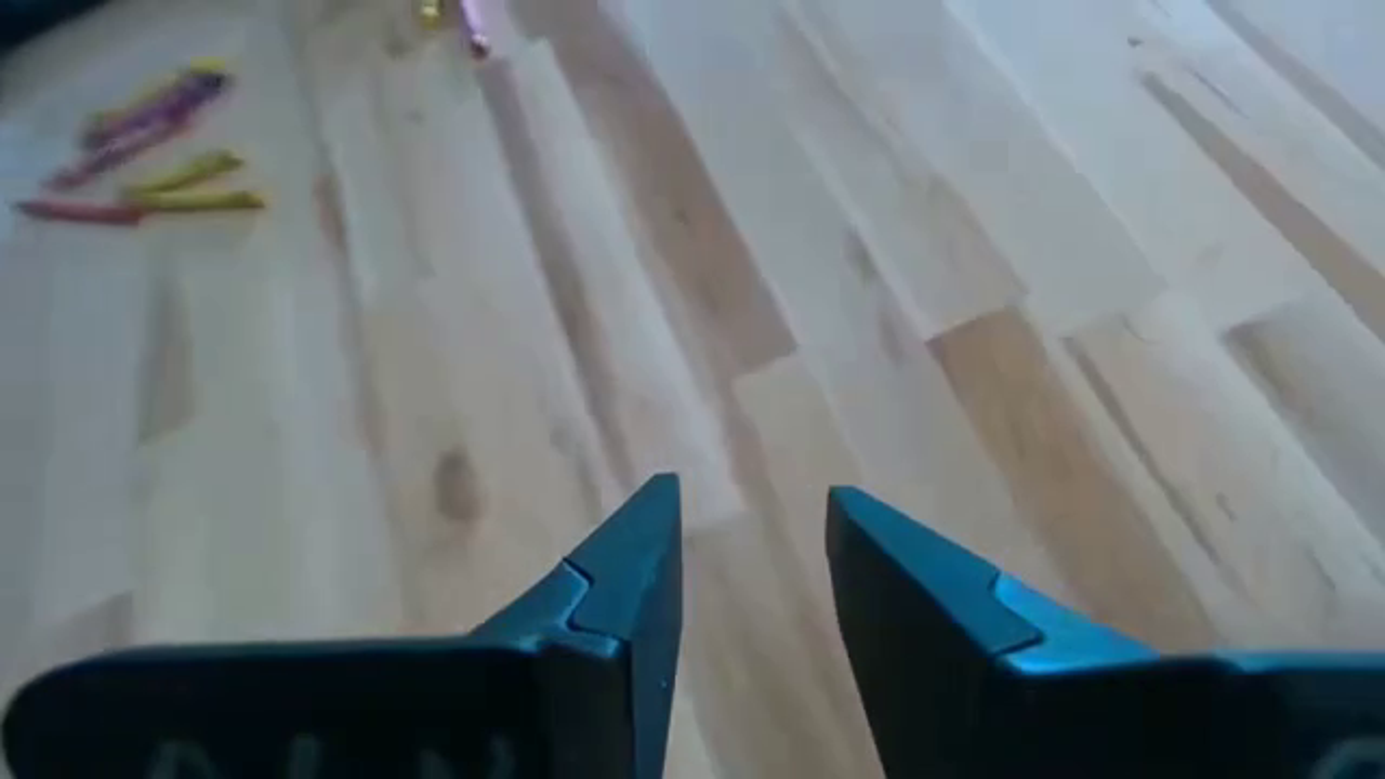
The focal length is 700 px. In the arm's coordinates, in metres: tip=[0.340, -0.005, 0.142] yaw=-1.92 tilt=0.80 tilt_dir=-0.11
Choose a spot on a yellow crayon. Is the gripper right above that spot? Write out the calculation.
Yellow crayon: at (213, 163)
Spot straight below the gripper: (838, 611)
Error right in the picture: about -0.329 m
Error up in the picture: about 0.246 m
Picture right, in the arm's axes = (cos(yaw), sin(yaw)) = (cos(-1.92), sin(-1.92)) = (-0.342, -0.940)
Picture up, in the arm's axes = (-sin(yaw), cos(yaw)) = (0.940, -0.342)
Move = error right * picture right + error up * picture up = -0.329 * (-0.342, -0.940) + 0.246 * (0.940, -0.342) = (0.344, 0.225) m
New position = tip + move = (0.340, -0.005) + (0.344, 0.225) = (0.684, 0.220) m
Length of the move = sqrt(0.344^2 + 0.225^2) = 0.411 m
Lined up (within 0.02 m)? 0.411 >= 0.02, so no
